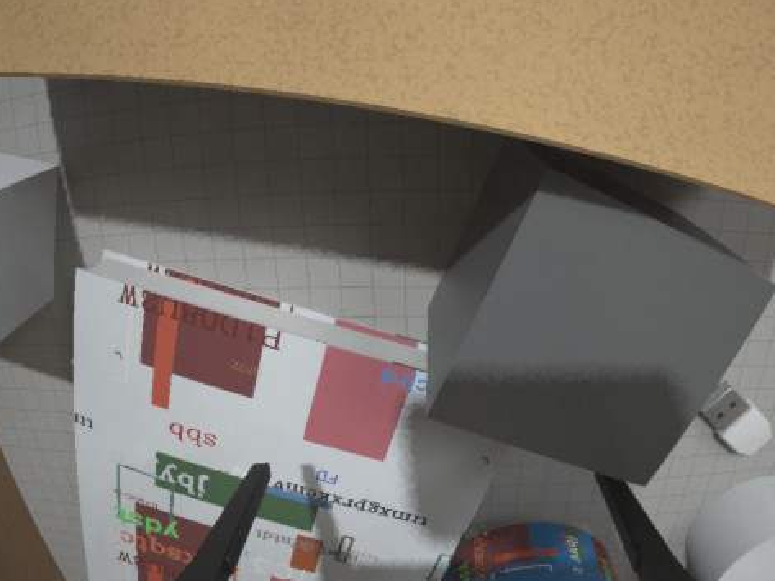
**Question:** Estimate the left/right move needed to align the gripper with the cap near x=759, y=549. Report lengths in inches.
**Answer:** Just about 4.1 in right.

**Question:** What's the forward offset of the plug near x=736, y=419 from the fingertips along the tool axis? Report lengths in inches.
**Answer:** 1.5 in.

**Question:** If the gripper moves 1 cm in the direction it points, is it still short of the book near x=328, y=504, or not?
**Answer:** Yes.

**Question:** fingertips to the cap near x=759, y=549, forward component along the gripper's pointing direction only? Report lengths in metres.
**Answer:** Around 0.018 m forward.

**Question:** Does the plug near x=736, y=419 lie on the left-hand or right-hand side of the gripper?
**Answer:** Hmm, right.

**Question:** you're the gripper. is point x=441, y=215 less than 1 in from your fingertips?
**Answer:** No.

